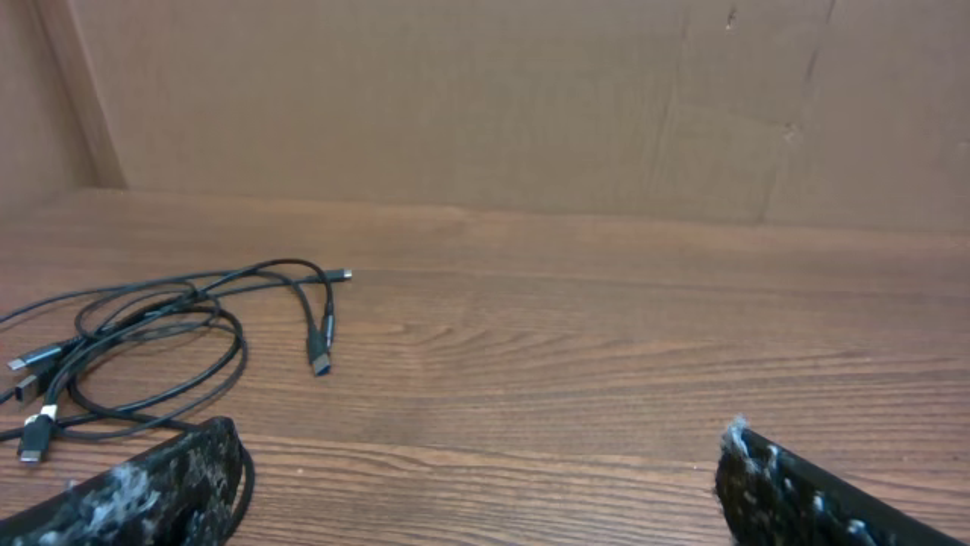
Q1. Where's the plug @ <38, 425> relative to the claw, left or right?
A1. left

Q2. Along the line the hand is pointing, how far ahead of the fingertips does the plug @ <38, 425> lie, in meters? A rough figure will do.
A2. around 0.15 m

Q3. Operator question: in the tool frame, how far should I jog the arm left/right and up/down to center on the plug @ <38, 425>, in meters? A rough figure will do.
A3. left: 0.26 m, down: 0.13 m

